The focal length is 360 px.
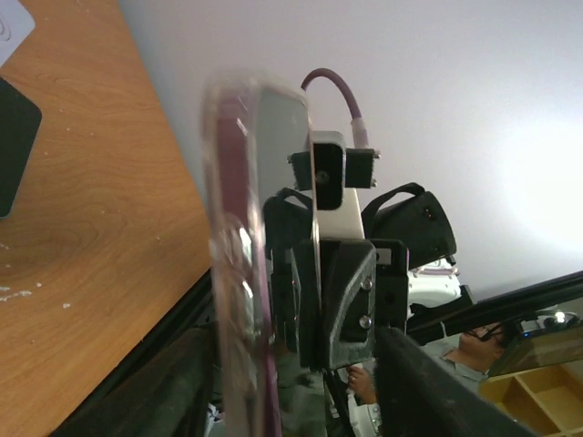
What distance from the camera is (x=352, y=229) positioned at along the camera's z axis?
0.210 meters

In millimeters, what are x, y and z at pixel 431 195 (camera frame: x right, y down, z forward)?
(125, -21, 312)

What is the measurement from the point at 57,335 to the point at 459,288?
1.554ft

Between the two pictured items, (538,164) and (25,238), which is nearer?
(25,238)

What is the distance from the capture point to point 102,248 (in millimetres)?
397

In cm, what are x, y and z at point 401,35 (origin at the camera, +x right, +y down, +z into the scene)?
(21.5, -35.3, 67.6)

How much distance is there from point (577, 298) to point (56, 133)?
0.890 m

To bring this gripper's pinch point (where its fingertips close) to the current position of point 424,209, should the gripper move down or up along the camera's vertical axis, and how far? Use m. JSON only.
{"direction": "up", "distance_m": 0.043}

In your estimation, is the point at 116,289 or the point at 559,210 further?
the point at 559,210

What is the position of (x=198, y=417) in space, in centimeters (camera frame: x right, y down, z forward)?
(-2.1, 4.6, 8.2)

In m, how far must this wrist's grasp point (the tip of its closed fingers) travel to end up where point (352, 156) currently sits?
0.131

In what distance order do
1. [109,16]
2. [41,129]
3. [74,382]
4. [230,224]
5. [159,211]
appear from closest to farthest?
[230,224] → [74,382] → [41,129] → [159,211] → [109,16]

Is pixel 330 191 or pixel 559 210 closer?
pixel 330 191

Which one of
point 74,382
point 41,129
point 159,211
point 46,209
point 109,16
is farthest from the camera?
point 109,16

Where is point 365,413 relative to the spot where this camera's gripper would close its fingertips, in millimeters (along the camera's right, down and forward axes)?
(286, 689, 1224)

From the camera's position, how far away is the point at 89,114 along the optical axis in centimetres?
46.2

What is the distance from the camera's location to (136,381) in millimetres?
64

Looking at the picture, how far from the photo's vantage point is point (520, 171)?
2.233 feet

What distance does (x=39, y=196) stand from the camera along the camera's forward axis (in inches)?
13.28

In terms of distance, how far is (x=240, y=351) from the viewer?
91 millimetres

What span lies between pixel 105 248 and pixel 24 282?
11.3 cm

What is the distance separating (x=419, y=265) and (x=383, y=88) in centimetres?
50.9

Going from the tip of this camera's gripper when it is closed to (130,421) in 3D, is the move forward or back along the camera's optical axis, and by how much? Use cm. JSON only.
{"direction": "back", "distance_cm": 4.3}

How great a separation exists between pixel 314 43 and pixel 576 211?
0.603 m

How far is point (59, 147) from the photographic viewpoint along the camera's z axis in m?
0.387

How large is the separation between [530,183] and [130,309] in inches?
28.55

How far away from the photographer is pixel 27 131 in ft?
1.102
